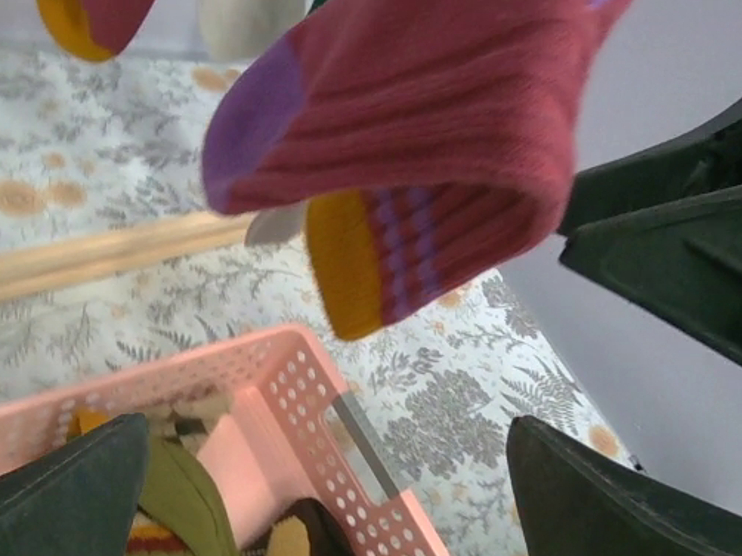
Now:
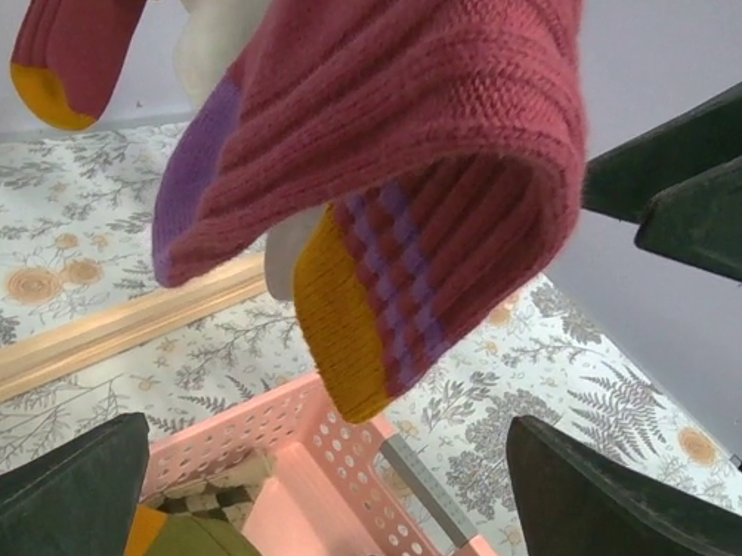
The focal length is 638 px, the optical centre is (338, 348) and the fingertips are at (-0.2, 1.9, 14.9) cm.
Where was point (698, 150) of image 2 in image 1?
[625, 189]
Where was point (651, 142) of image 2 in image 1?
[592, 177]
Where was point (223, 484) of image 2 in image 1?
[186, 414]
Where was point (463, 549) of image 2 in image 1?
[393, 500]
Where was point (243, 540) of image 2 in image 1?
[199, 466]
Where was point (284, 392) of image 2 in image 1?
[251, 339]
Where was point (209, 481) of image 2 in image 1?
[174, 409]
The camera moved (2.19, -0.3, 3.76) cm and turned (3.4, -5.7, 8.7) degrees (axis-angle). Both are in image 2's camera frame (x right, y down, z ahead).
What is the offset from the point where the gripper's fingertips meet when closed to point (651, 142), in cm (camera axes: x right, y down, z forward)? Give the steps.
Same point in image 1: (592, 177)
Lens distortion: small
Without the rotation = (592, 177) rotated by (-3.4, 5.7, -8.7) degrees = (636, 168)
Shift in y = 168 - 142 = 26 px
Pixels from centre = 168 - 348 = -180 px
Depth = (focal length · move down - pixels from centre · move ahead) / shift = (638 · (-0.3) - (-180) · 3.76) / 26 = (-191.4 - (-676.8)) / 26 = 485.4 / 26 = 18.7 cm
Right of the camera = (x - centre x) · depth / focal length = (651 - 338) · 18.7 / 638 = 9.2 cm
Down from the camera = (y - centre y) · depth / focal length = (142 - 348) · 18.7 / 638 = -6.0 cm
Offset = (right, down, depth) - fingertips = (9.2, -6.0, 18.7) - (-0.2, 1.9, 14.9) = (9.4, -7.9, 3.8) cm
Between the fingers? no
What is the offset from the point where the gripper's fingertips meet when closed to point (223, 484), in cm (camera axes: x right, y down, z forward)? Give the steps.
Same point in image 1: (186, 414)
Lens distortion: small
Without the rotation = (186, 414) rotated by (-3.4, 5.7, -8.7) degrees = (265, 468)
Shift in x = 265 - 223 = 42 px
Pixels from centre = 265 - 338 = -73 px
Depth = (focal length · move right - pixels from centre · move ahead) / shift = (638 · 2.19 - (-73) · 3.76) / 42 = (1397.22 - (-274.48)) / 42 = 1671.7 / 42 = 39.8 cm
Right of the camera = (x - centre x) · depth / focal length = (223 - 338) · 39.8 / 638 = -7.2 cm
Down from the camera = (y - centre y) · depth / focal length = (484 - 348) · 39.8 / 638 = 8.5 cm
Offset = (right, down, depth) - fingertips = (-7.2, 8.5, 39.8) - (-0.2, 1.9, 14.9) = (-7.0, 6.6, 24.9) cm
Between the fingers? no
